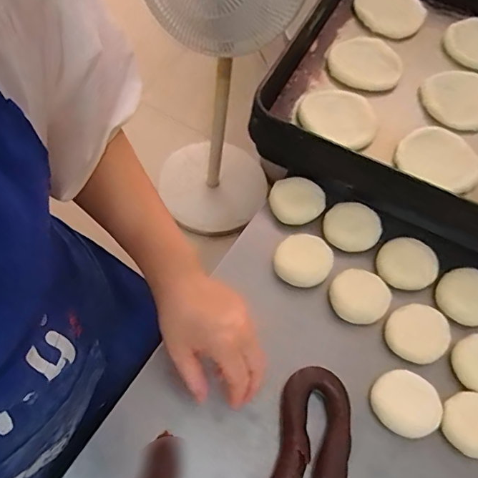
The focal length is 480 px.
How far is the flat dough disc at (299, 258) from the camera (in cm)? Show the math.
Endpoints: (272, 260), (334, 260)
Physical size ≈ 7.6 cm
Size in the image = 334 − 272 = 62 px
Distance = focal length × physical size ÷ size in the image = 480 × 7.6 ÷ 62 = 58.8 cm
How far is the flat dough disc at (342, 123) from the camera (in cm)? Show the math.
Endpoints: (300, 100), (376, 133)
Physical size ≈ 11.1 cm
Size in the image = √((376 − 300)² + (133 − 100)²) = 83 px
Distance = focal length × physical size ÷ size in the image = 480 × 11.1 ÷ 83 = 64.2 cm
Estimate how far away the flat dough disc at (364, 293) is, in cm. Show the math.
Endpoints: (327, 295), (392, 295)
Physical size ≈ 7.7 cm
Size in the image = 392 − 327 = 65 px
Distance = focal length × physical size ÷ size in the image = 480 × 7.7 ÷ 65 = 56.9 cm
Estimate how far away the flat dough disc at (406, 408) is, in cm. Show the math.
Endpoints: (370, 404), (442, 404)
Physical size ≈ 7.7 cm
Size in the image = 442 − 370 = 72 px
Distance = focal length × physical size ÷ size in the image = 480 × 7.7 ÷ 72 = 51.3 cm
